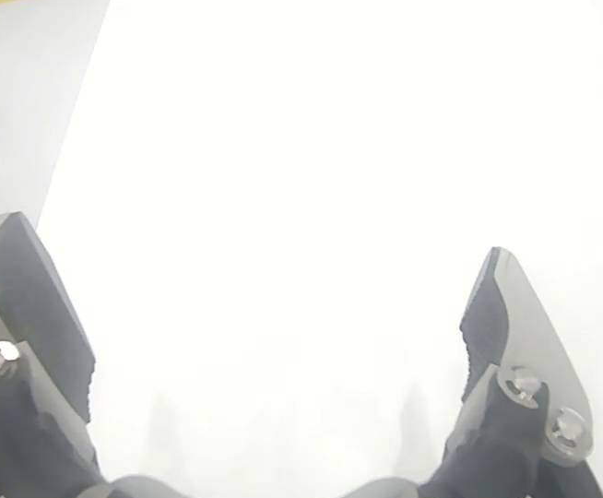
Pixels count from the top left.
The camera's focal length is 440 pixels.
* **the point at <306, 361> depth:** 21.4 cm
* **distance from camera to the point at <513, 271>:** 11.0 cm
* **the point at <359, 256> depth (from camera):** 24.3 cm
* **lens-to-point at <214, 468> distance:** 19.1 cm
* **the point at <419, 60> depth from viewpoint:** 32.7 cm
